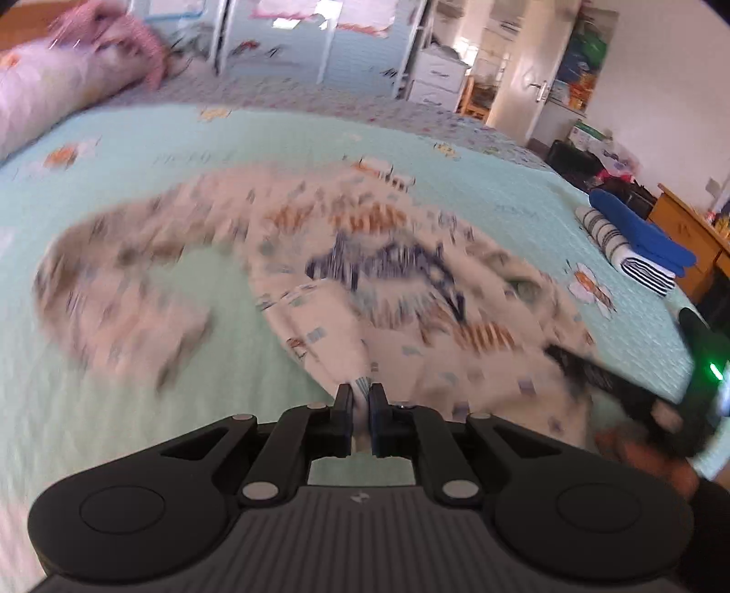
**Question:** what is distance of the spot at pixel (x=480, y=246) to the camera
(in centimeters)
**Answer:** approximately 35.3 centimeters

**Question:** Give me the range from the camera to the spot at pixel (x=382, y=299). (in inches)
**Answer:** approximately 11.0 inches

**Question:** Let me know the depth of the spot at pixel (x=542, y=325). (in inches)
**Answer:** approximately 11.4 inches

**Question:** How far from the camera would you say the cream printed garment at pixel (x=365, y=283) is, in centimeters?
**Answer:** approximately 29.1 centimeters

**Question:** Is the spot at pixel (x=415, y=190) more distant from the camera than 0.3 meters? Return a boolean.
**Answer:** true

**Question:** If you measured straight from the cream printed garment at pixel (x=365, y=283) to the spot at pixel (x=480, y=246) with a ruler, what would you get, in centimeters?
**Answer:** approximately 15.0 centimeters

